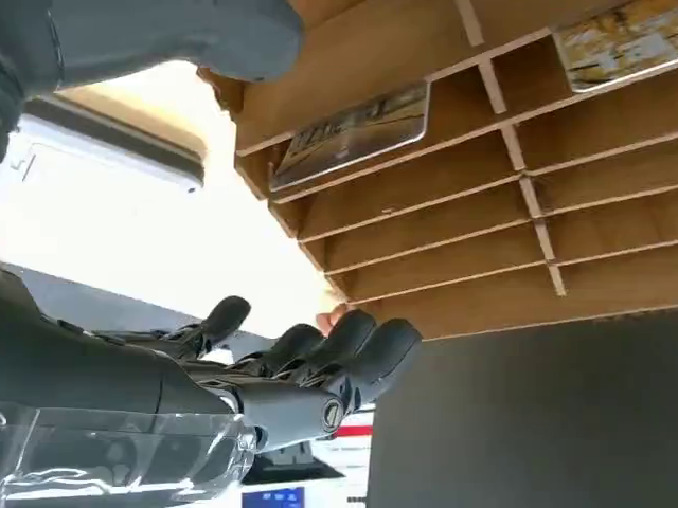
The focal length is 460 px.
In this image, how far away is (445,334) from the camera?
0.242 m

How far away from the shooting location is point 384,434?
316mm

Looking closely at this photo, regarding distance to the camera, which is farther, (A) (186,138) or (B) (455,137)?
(A) (186,138)

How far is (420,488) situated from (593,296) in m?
0.160

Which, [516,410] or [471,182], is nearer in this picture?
[471,182]

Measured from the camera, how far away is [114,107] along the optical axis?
0.268 m

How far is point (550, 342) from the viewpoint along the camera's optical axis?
0.974ft

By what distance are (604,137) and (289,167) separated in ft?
0.362

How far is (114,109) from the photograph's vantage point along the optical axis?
271mm

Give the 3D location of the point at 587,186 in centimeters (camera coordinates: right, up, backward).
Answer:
(9.6, 2.6, -18.5)

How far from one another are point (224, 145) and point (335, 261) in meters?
0.133

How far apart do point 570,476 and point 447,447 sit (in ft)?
0.223

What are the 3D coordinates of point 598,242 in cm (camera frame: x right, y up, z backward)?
(10.8, 0.5, -20.0)

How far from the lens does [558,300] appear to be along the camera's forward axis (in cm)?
22.4

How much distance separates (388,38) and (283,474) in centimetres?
147.5

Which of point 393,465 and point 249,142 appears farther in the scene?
point 393,465

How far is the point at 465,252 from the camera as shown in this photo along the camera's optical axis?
223 millimetres

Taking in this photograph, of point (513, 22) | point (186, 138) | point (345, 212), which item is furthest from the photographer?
point (186, 138)

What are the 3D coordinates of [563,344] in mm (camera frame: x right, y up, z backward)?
(138, -56, -293)

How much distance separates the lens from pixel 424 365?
0.326 m

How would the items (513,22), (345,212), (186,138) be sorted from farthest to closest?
(186,138) > (345,212) > (513,22)

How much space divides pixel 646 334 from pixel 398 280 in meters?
0.156

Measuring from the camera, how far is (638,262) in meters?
0.216
